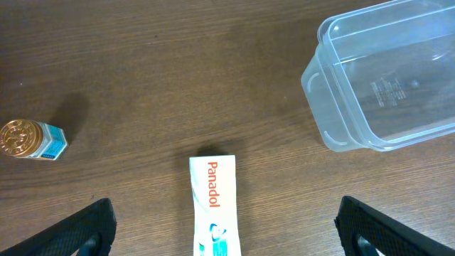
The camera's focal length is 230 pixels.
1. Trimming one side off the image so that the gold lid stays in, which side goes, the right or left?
Right.
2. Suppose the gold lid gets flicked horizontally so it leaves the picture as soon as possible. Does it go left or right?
Left.
